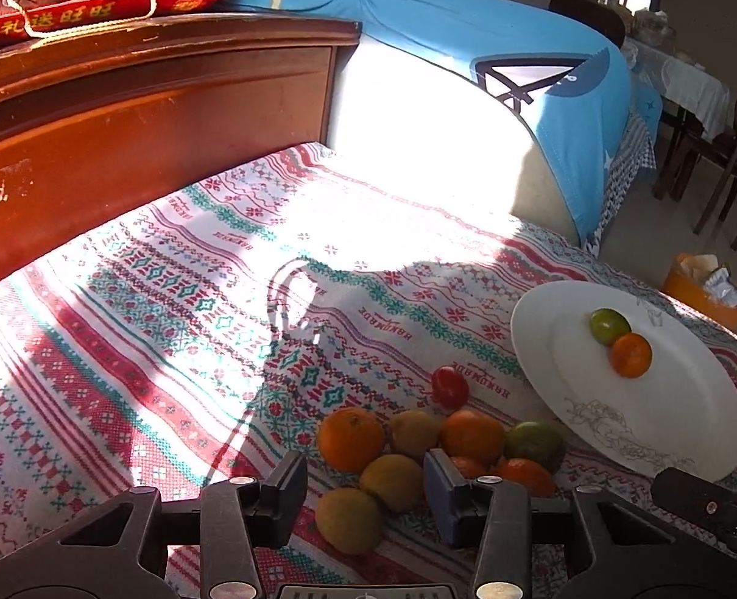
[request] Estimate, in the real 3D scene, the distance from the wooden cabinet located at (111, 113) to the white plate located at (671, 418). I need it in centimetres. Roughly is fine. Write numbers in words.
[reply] Forty-six centimetres
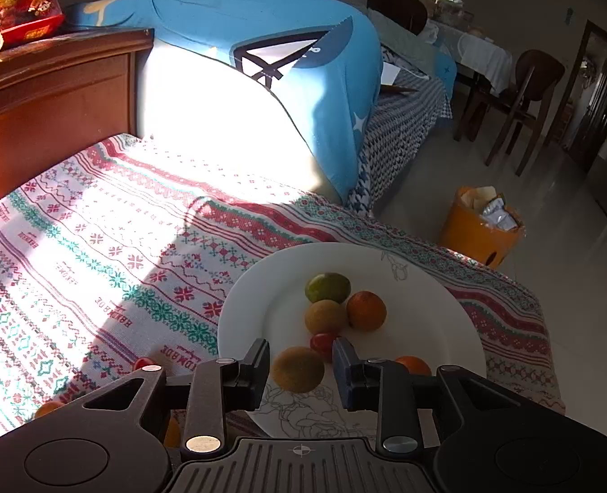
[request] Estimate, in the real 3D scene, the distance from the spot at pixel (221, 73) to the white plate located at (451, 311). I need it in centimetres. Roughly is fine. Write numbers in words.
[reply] Thirty-five centimetres
